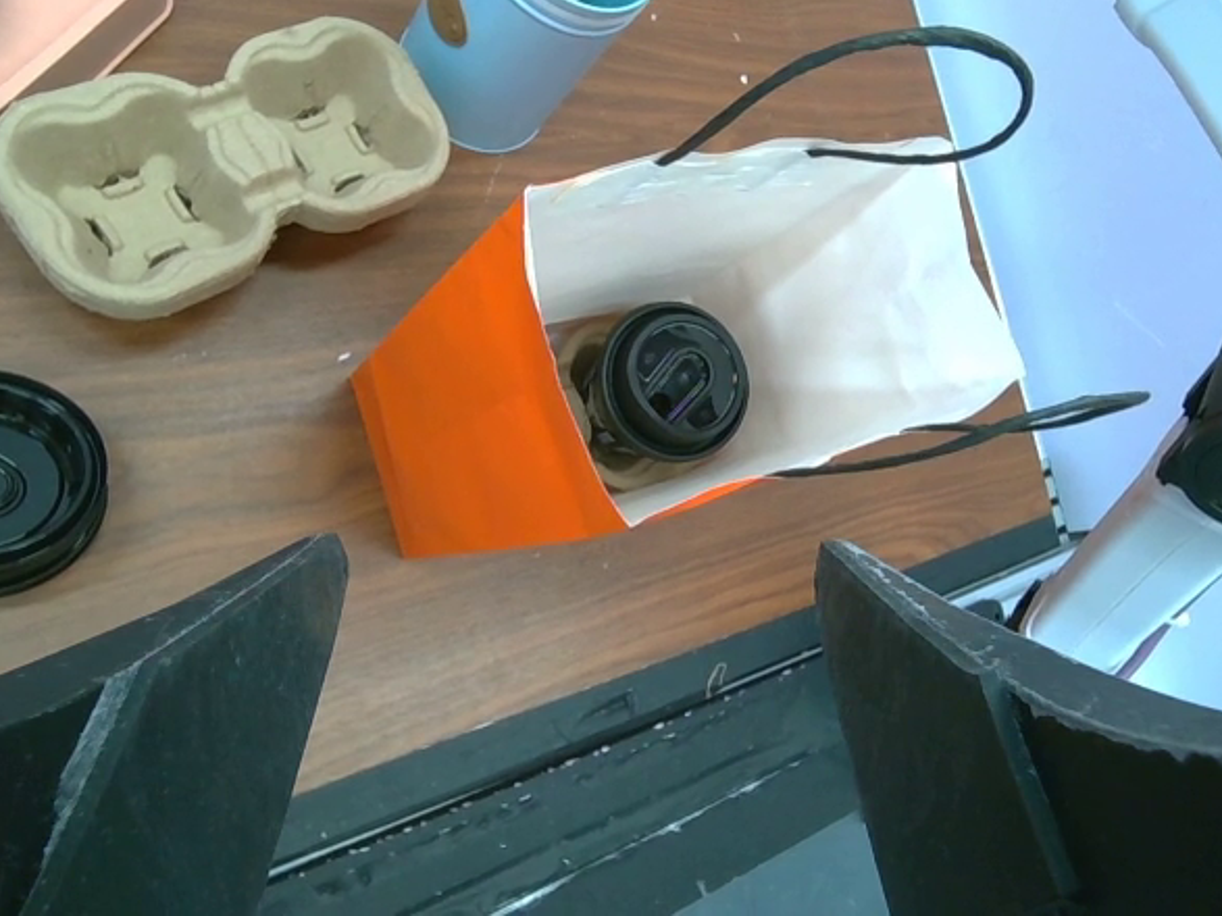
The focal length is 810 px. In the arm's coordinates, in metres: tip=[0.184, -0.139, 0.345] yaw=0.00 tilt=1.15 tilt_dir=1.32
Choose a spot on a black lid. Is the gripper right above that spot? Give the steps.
Black lid: pixel (21, 452)
Spot straight below the gripper: (294, 599)
Error right in the image: about -0.125 m
Error up in the image: about 0.060 m
Image right, in the arm's axes = (cos(yaw), sin(yaw)) = (cos(0.00), sin(0.00)) = (1.000, 0.000)
Image up, in the arm's axes = (-sin(yaw), cos(yaw)) = (0.000, 1.000)
Move = error right * image right + error up * image up = -0.125 * (1.000, 0.000) + 0.060 * (0.000, 1.000) = (-0.125, 0.060) m
Target = tip + move = (0.184, -0.139) + (-0.125, 0.060) = (0.059, -0.079) m
Distance to move = sqrt((-0.125)^2 + 0.060^2) = 0.139 m
Lined up (within 0.02 m)? 0.139 >= 0.02, so no
